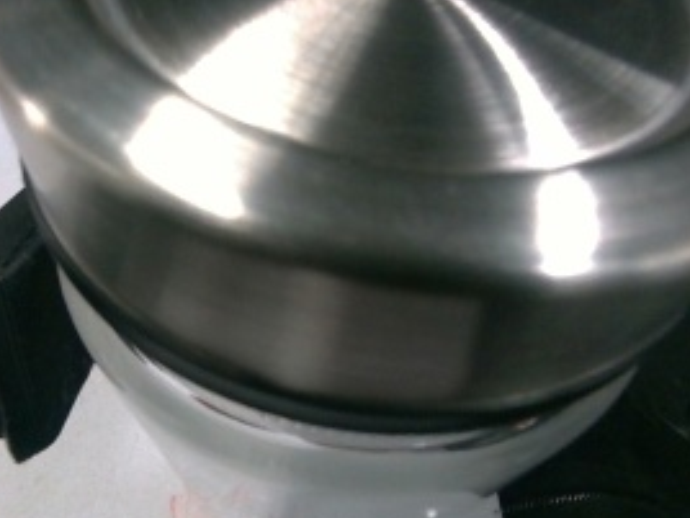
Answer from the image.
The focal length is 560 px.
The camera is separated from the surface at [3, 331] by 2.8 in.
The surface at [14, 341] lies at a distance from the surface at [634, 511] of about 8.7 in.
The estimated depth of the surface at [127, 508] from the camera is 7.2 in.
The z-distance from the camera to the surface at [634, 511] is 8.4 in.
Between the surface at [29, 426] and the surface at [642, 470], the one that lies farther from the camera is the surface at [642, 470].
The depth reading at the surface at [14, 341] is 2.8 in.
